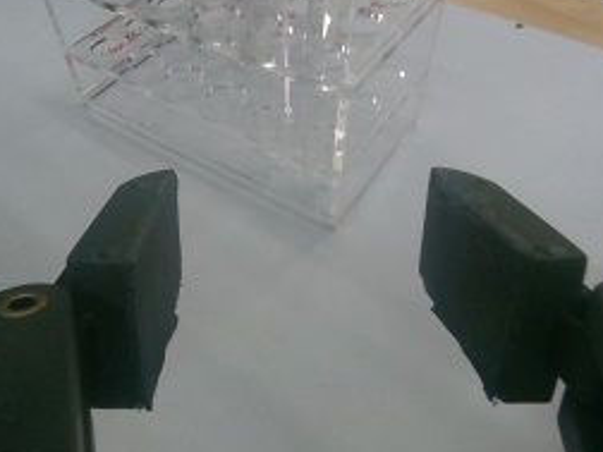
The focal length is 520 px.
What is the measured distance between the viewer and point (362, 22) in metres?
0.188

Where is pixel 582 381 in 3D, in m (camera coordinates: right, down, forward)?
(0.039, 0.022, 0.076)

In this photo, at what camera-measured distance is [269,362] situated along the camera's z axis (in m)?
0.183

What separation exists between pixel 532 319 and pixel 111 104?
241 millimetres

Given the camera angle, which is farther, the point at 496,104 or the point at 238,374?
the point at 496,104

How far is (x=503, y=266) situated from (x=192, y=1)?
16.8 centimetres

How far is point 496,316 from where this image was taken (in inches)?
3.30

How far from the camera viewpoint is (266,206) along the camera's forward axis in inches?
8.95

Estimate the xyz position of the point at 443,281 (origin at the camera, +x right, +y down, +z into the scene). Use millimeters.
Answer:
(26, 10, 99)

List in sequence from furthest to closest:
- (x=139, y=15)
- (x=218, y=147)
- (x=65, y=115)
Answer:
(x=65, y=115) > (x=218, y=147) > (x=139, y=15)

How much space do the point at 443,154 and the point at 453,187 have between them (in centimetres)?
16.0

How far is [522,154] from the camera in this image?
251 millimetres

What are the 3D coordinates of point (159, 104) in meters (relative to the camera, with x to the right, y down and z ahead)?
(-0.072, -0.061, 0.255)

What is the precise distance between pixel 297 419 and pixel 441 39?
0.767ft

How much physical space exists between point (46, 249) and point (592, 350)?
7.81 inches

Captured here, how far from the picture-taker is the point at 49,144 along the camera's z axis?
24.7 centimetres

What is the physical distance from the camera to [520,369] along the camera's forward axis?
0.083 m

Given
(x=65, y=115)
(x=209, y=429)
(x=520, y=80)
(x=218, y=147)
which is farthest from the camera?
(x=520, y=80)

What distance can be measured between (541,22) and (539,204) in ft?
0.625

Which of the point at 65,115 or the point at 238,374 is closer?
the point at 238,374

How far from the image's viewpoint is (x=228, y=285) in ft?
0.663

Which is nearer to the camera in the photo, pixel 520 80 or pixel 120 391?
pixel 120 391

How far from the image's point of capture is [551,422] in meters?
0.175
